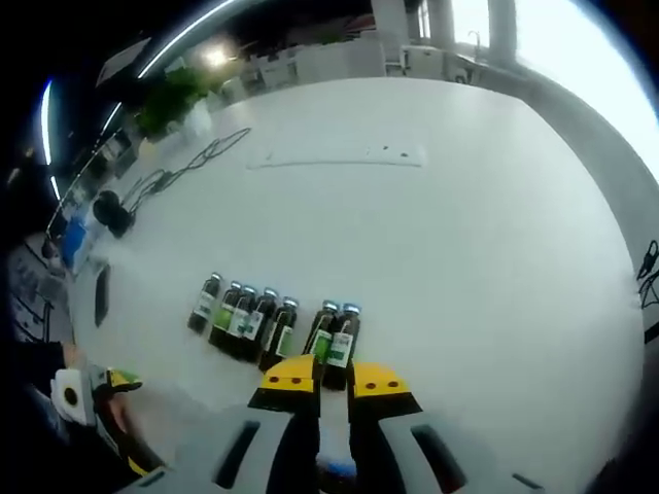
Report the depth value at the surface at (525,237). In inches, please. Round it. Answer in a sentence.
It's roughly 7 in from the lens.
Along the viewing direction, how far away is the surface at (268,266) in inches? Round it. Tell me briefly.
Approximately 9 in.
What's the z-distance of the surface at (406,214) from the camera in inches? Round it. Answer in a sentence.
It's roughly 9 in from the lens.
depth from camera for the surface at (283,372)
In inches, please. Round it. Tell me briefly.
3 in.
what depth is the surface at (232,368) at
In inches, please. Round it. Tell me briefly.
About 6 in from the camera.
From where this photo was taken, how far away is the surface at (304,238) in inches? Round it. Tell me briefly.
Depth: 9 in.
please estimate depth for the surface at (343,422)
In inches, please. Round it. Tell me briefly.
5 in or so.
